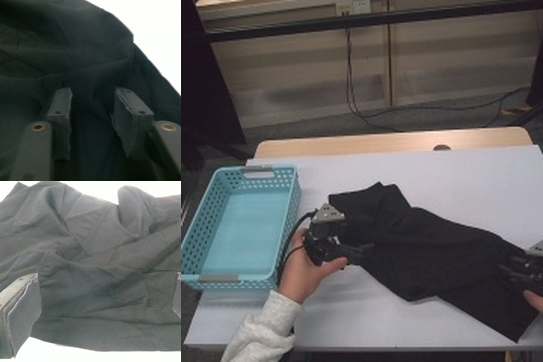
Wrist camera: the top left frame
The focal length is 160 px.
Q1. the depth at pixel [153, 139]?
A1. 2.8 in.

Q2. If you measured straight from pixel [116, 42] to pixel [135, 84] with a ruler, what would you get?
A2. 1.6 in.

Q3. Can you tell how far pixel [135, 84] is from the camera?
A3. 5.0 in.

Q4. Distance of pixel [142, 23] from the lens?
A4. 6.8 in.

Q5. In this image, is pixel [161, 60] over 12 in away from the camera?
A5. No.

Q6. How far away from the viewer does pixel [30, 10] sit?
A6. 6.3 in.

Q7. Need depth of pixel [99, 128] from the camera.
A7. 4.2 in.

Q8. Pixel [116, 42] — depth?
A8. 5.5 in.

